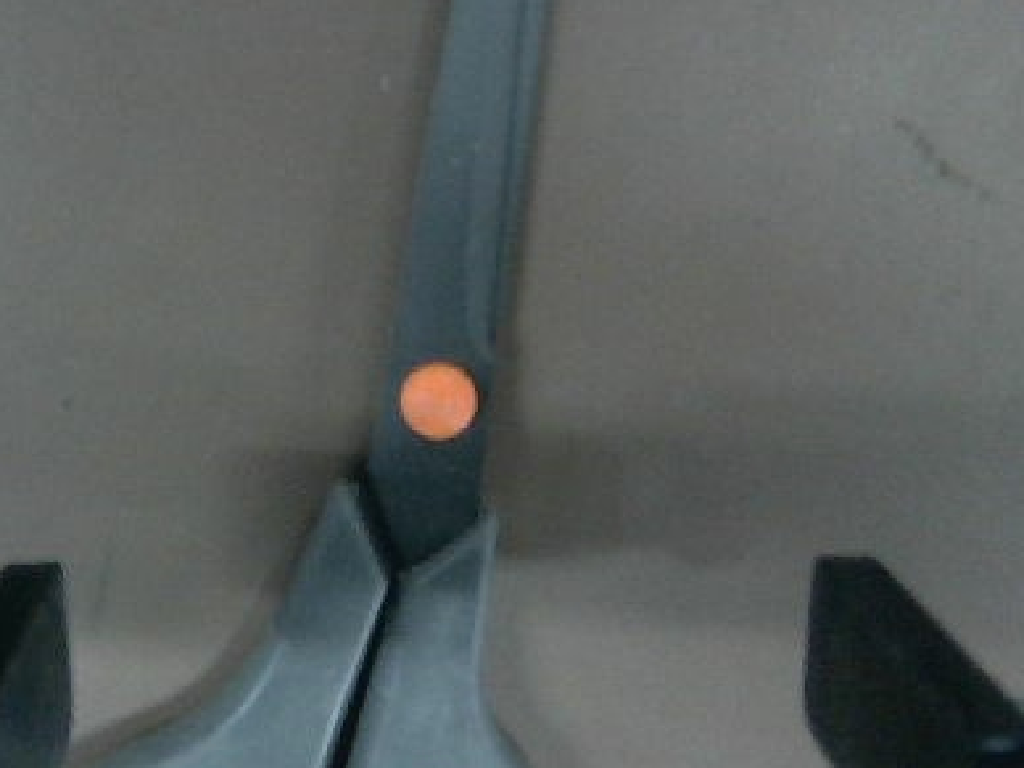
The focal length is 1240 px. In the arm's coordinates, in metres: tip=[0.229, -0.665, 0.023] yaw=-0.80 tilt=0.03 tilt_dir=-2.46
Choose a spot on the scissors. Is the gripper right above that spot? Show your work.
Scissors: pixel (436, 523)
Spot straight below the gripper: (436, 566)
Gap right in the image ~ 0.000 m
Gap up in the image ~ 0.006 m
Image right, in the arm's axes = (cos(yaw), sin(yaw)) = (cos(-0.80), sin(-0.80)) = (0.697, -0.717)
Image up, in the arm's axes = (-sin(yaw), cos(yaw)) = (0.717, 0.697)
Move = gap right * image right + gap up * image up = 0.000 * (0.697, -0.717) + 0.006 * (0.717, 0.697) = (0.004, 0.004) m
Goal = tip + move = (0.229, -0.665) + (0.004, 0.004) = (0.233, -0.661) m
Length of the move = sqrt(0.004**2 + 0.004**2) = 0.006 m
Lined up (within 0.02 m)? 0.006 < 0.02, so yes
